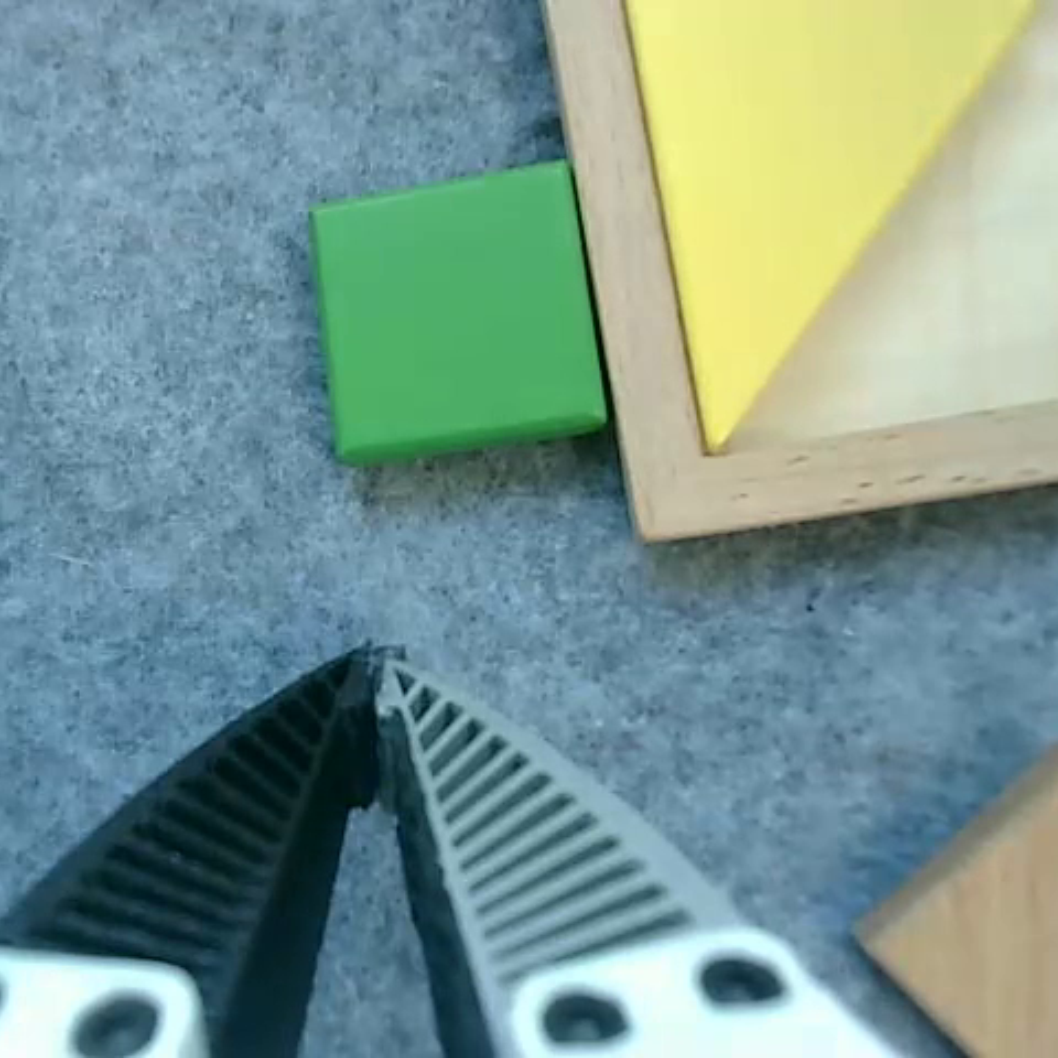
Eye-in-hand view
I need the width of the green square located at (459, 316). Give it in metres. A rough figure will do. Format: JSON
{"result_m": 0.03}
